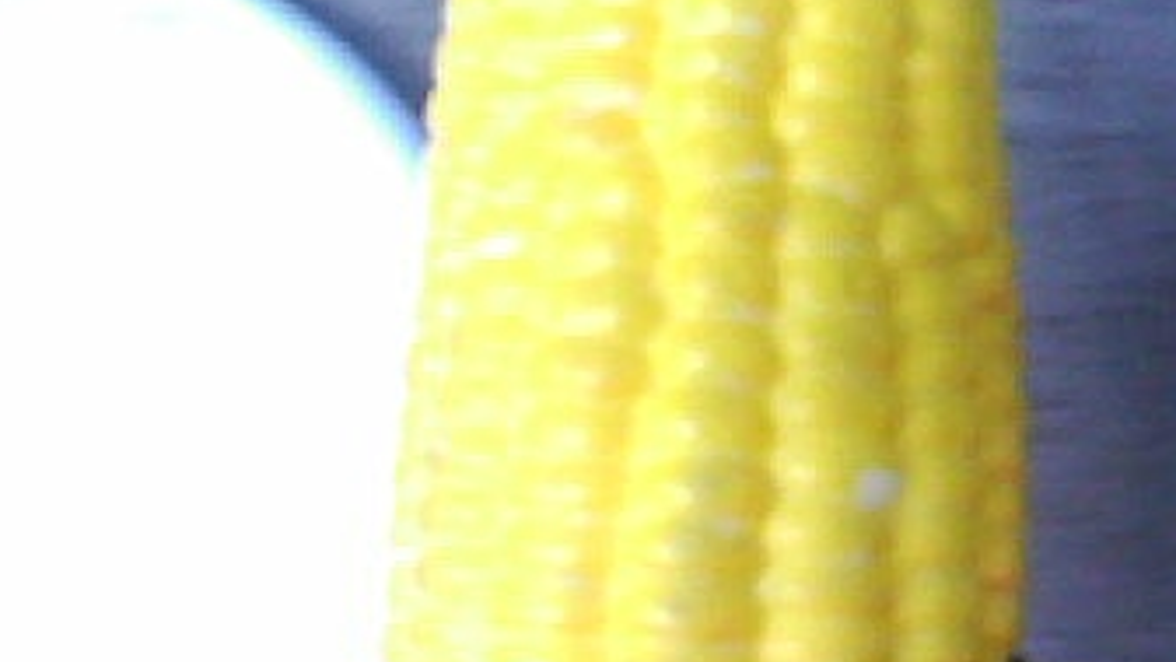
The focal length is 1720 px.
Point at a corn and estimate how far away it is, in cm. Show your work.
Pixel: (712, 488)
Opposite edges: (408, 426), (1020, 429)
Apparent size = √((1020 − 408)² + (429 − 426)²) = 612 px
Actual size ≈ 4.0 cm
Distance from the camera = focal length × actual size ÷ apparent size = 1720 × 4.0 ÷ 612 = 11.2 cm
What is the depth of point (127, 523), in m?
0.249
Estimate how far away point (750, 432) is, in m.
0.104
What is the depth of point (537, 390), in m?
0.107
